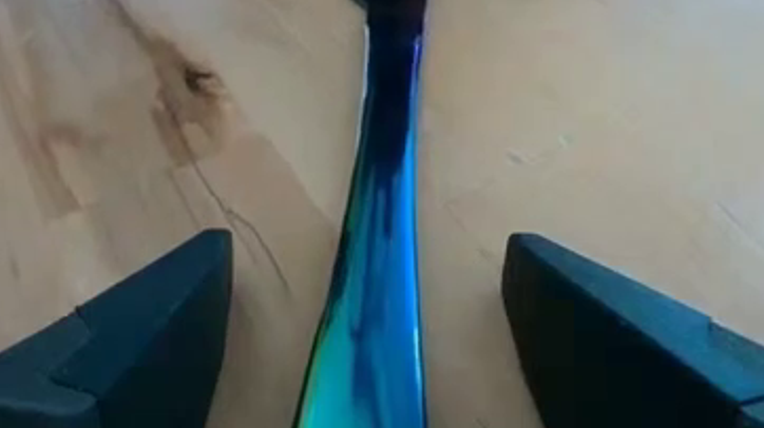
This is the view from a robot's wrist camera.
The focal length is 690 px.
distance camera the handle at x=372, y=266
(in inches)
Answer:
4.5 inches or so.
